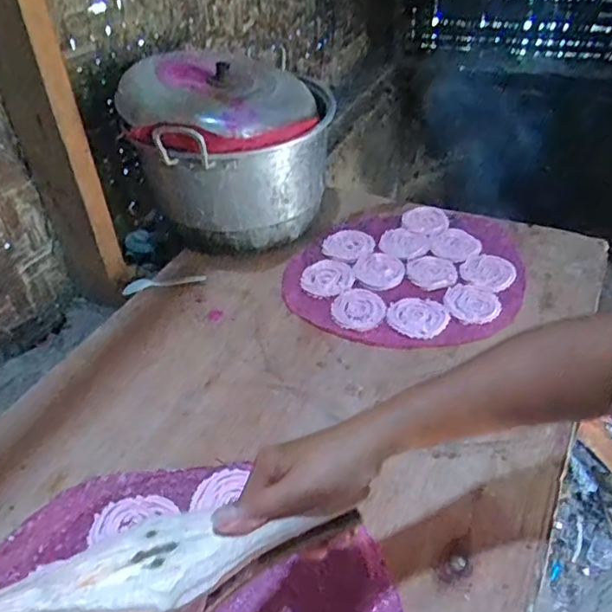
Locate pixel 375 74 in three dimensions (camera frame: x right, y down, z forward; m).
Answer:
(0.213, -0.699, 1.761)

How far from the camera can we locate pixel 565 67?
5.541 ft

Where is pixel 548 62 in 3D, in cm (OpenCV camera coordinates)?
(71.9, -71.3, 169.8)

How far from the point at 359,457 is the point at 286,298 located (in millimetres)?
484

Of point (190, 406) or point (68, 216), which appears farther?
point (68, 216)

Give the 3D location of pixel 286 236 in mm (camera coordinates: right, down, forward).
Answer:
(-30, -109, 913)

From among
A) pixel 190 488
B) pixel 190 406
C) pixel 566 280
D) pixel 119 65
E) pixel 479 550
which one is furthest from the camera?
pixel 119 65

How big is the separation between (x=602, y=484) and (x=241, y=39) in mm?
1493

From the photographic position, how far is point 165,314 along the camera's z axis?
2.762 ft

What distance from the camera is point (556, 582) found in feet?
4.455

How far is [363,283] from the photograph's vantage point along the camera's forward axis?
0.839 meters

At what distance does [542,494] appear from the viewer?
56.1 cm

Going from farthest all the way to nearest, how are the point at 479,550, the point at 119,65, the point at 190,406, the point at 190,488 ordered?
the point at 119,65 → the point at 190,406 → the point at 190,488 → the point at 479,550

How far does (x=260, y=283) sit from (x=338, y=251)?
0.464ft

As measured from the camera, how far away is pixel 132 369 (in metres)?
0.766

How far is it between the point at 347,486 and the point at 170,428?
36.6 centimetres

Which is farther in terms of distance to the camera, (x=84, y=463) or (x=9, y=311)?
(x=9, y=311)

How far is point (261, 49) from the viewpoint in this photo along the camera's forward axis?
1254 mm

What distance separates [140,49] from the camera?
3.202 feet

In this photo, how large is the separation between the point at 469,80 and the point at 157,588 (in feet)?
5.778

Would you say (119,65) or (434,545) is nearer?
(434,545)

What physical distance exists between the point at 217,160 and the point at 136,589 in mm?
592

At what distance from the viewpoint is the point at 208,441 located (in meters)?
0.653
